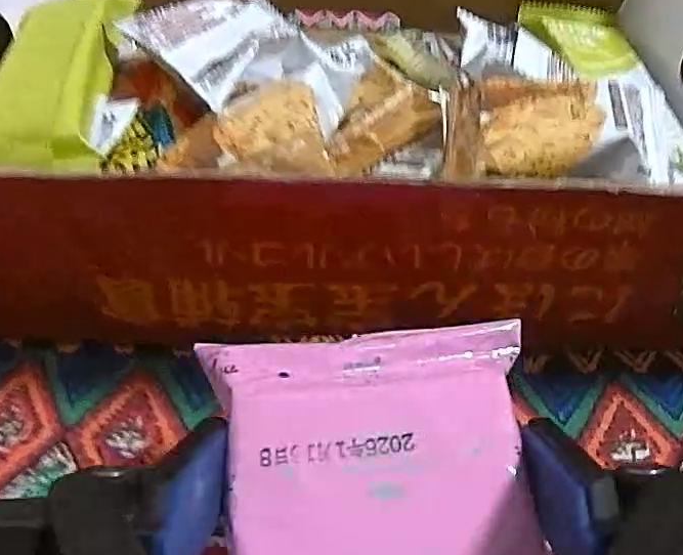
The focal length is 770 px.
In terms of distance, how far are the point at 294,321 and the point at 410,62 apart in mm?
154

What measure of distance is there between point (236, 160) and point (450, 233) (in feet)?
0.220

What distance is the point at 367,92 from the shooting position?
0.261m

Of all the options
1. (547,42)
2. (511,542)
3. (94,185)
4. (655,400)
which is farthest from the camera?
(547,42)

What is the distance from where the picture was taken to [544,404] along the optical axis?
0.221m

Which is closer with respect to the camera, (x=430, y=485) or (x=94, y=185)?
(x=430, y=485)

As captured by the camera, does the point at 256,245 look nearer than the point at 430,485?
No

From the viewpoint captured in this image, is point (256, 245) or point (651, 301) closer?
point (256, 245)

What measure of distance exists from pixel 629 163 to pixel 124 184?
0.436 feet

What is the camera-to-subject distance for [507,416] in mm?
145

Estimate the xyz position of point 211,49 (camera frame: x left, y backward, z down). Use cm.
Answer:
(4.7, -26.5, -8.2)

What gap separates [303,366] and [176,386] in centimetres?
7.9

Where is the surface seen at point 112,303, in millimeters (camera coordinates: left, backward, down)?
(65, -212, 8)

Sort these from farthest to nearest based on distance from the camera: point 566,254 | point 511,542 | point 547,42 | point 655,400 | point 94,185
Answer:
1. point 547,42
2. point 655,400
3. point 566,254
4. point 94,185
5. point 511,542

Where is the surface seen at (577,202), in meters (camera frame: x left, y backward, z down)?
(-0.059, -0.184, -0.019)

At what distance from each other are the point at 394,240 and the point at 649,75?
0.728ft

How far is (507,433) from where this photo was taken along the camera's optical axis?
0.142 meters

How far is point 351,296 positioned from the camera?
0.692 feet

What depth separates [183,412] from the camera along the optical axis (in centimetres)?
21.4

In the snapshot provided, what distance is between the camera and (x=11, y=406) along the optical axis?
0.691 ft

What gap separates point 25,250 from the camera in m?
0.195

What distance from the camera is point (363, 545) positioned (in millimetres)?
128
